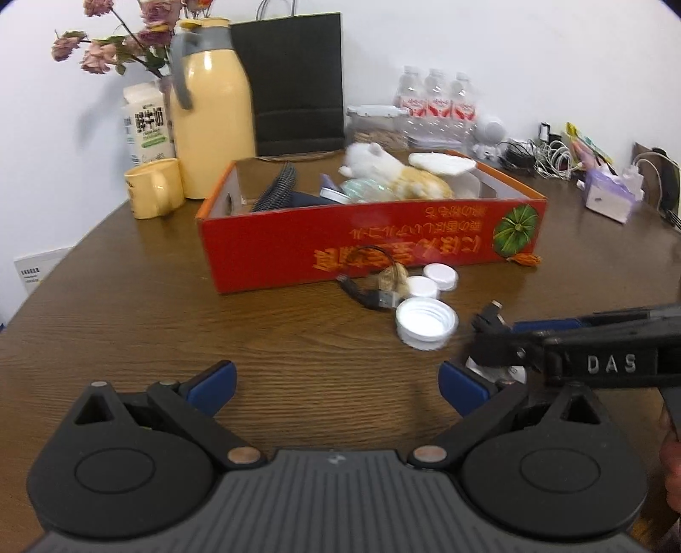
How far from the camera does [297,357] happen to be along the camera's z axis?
0.206 meters

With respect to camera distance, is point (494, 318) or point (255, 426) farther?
point (494, 318)

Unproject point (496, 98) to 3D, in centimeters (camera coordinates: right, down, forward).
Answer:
(40.3, -47.7, 63.9)

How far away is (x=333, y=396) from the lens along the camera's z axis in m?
0.180

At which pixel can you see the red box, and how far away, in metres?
[362,239], 0.254 metres

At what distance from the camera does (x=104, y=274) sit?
301mm

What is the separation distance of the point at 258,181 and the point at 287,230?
23.0 centimetres

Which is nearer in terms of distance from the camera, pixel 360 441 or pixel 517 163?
pixel 360 441

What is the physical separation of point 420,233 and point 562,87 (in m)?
0.844

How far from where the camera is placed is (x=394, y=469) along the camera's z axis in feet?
0.181

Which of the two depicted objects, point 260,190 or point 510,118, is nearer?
point 260,190

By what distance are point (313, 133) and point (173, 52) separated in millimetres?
321

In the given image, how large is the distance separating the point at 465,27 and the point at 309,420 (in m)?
0.847

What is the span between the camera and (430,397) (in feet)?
0.579

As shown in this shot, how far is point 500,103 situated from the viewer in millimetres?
648

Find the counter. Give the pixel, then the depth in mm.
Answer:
(128, 306), 253 mm

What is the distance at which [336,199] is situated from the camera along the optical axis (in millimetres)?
314

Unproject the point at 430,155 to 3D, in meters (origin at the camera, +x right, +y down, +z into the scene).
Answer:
(0.112, -0.158, 0.355)

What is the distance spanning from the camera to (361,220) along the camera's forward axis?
24.4cm
